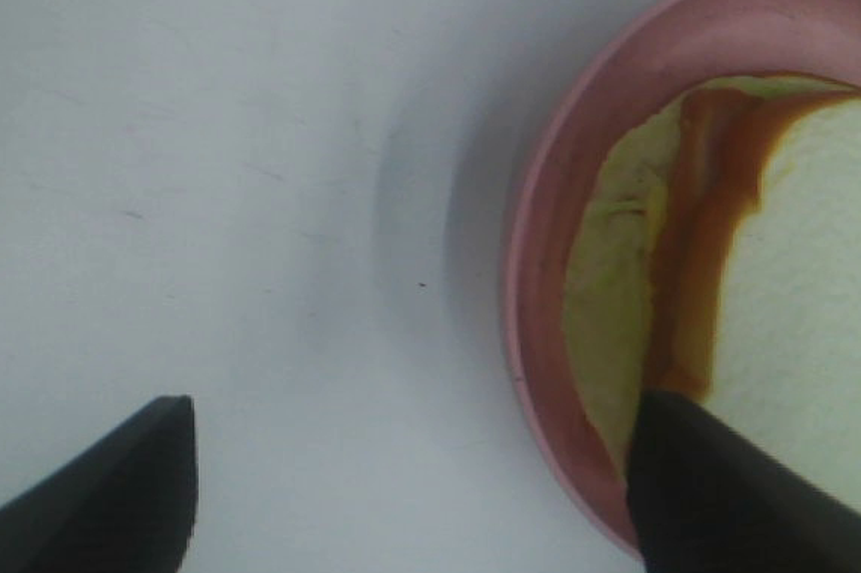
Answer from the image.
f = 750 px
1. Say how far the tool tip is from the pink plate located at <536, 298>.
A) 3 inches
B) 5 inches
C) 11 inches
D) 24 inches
B)
